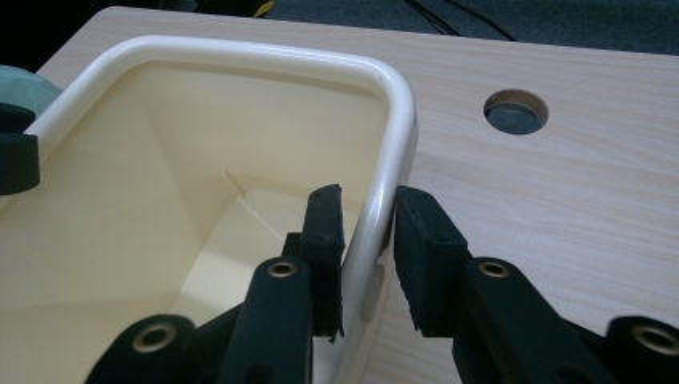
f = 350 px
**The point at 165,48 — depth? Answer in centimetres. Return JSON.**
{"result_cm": 16.8}

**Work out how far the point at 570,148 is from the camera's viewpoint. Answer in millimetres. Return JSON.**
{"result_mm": 264}

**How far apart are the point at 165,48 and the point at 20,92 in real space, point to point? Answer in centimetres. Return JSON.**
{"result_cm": 9.9}

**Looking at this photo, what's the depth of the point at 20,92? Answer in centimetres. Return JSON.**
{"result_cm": 19.4}

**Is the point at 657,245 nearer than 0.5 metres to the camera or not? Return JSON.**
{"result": true}

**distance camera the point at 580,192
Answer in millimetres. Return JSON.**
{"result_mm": 245}

